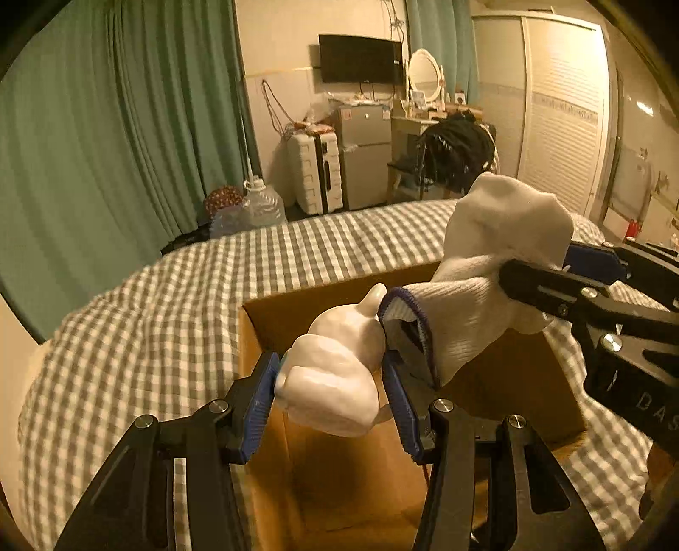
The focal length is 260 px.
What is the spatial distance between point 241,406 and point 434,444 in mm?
60

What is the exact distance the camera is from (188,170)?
1688mm

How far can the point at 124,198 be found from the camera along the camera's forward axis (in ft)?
3.82

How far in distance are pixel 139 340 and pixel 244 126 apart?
1.95 meters

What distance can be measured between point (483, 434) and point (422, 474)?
170 mm

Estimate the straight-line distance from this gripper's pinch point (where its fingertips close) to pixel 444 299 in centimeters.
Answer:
6.5

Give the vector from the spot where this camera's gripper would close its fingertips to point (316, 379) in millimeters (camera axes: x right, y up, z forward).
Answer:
(-4, 5, -46)

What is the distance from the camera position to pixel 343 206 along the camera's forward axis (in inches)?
75.91

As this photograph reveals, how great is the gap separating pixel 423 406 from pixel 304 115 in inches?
84.18

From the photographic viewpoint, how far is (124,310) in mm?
259

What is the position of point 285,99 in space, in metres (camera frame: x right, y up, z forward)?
(-0.325, 1.439, 1.564)

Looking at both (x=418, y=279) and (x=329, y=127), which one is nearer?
(x=418, y=279)

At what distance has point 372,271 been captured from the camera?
326 millimetres

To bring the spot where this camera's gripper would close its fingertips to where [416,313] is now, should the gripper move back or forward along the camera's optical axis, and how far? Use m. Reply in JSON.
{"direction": "back", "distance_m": 0.034}

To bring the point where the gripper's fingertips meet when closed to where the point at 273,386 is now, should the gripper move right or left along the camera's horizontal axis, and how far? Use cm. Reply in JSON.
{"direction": "left", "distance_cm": 2.1}

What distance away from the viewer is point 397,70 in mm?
1573

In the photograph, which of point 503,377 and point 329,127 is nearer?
point 503,377

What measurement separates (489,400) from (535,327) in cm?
15.7

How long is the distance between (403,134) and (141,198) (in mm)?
2054

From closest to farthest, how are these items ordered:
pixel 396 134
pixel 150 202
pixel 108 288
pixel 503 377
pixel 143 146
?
pixel 503 377 → pixel 108 288 → pixel 143 146 → pixel 150 202 → pixel 396 134

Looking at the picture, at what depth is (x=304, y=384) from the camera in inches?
3.24

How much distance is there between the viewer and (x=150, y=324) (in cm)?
26.6

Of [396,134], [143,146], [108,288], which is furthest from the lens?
[396,134]

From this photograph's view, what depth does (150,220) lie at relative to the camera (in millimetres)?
1570

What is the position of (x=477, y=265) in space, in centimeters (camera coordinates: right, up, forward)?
(6.6, 1.1, 10.3)

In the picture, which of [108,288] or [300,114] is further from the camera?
[300,114]

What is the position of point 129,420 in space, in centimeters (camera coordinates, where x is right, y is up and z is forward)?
(-19.9, -13.0, 17.9)
